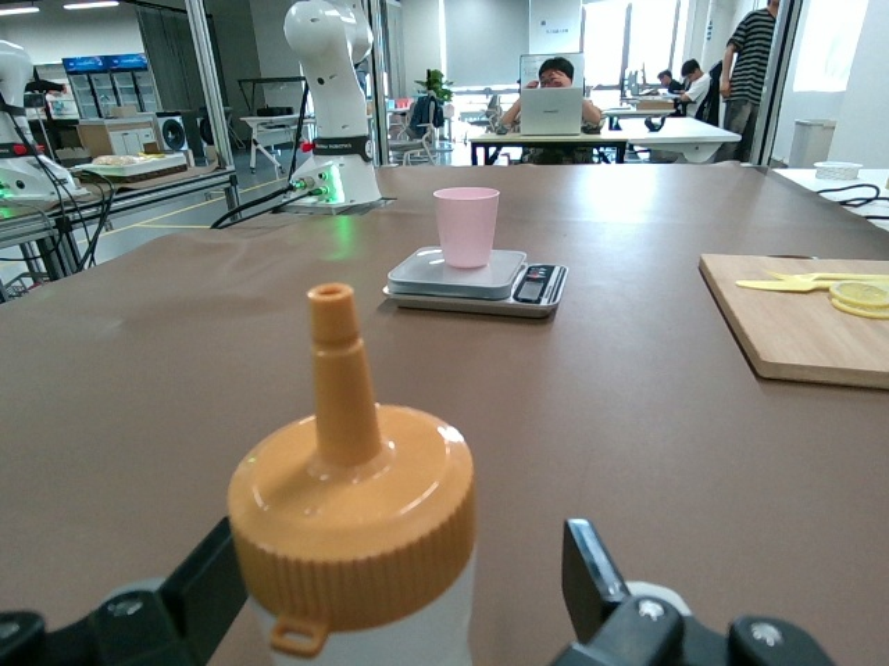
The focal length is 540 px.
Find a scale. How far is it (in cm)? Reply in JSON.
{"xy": [510, 287], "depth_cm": 59.7}
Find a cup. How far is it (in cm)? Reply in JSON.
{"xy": [464, 208], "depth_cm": 59.4}
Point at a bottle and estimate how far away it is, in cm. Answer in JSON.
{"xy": [353, 500], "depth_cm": 10.3}
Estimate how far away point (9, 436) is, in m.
0.411
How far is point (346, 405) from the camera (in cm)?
10.6
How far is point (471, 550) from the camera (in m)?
0.117
